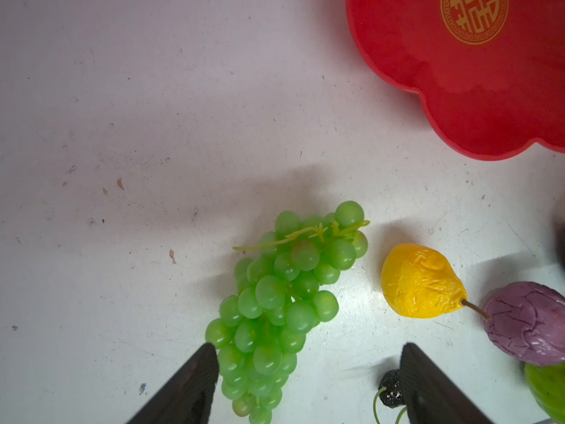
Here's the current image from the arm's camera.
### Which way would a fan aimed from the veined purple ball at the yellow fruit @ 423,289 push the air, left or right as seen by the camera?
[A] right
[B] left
B

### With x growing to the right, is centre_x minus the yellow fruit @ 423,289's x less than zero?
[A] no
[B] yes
B

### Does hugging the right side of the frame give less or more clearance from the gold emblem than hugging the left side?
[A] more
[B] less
B

